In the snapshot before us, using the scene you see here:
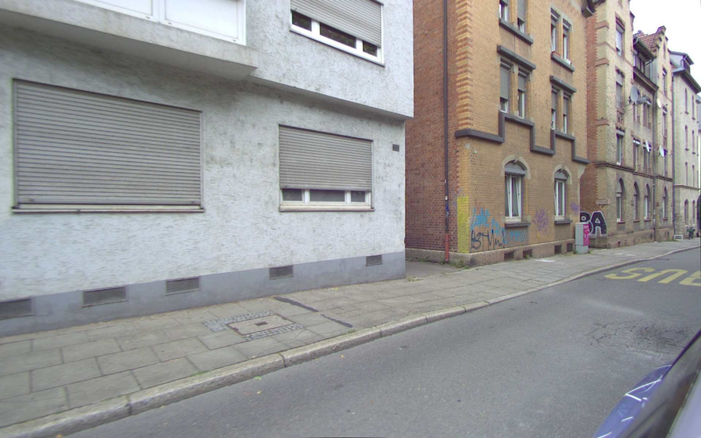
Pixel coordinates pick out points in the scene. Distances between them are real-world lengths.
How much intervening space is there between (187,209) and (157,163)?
0.78 m

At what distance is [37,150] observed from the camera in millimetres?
4479

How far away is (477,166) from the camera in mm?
11175

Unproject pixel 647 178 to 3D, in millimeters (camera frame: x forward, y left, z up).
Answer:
(25225, -20992, 2446)

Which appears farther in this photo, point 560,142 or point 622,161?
point 622,161

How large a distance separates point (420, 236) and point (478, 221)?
6.59 feet

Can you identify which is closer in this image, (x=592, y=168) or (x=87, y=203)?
(x=87, y=203)

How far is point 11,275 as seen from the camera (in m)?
4.31

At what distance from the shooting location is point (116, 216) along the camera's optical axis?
5.02 metres

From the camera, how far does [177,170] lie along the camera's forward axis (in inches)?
218

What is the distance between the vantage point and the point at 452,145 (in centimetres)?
1138

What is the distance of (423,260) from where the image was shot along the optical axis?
1195 centimetres

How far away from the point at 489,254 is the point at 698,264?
7651 mm

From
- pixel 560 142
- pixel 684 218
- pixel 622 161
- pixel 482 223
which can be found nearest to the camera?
pixel 482 223

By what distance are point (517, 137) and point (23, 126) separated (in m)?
13.2

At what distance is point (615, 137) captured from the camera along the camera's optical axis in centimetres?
2006

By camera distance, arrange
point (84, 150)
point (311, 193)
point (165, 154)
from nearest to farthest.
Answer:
point (84, 150) → point (165, 154) → point (311, 193)

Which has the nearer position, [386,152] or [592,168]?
[386,152]

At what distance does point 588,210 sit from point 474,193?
522 inches

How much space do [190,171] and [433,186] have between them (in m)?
8.24

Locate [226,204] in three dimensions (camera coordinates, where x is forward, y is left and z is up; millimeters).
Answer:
(6066, 1989, 161)

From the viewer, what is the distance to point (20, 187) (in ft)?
14.4

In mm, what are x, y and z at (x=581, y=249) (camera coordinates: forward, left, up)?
(16237, -10536, -1491)
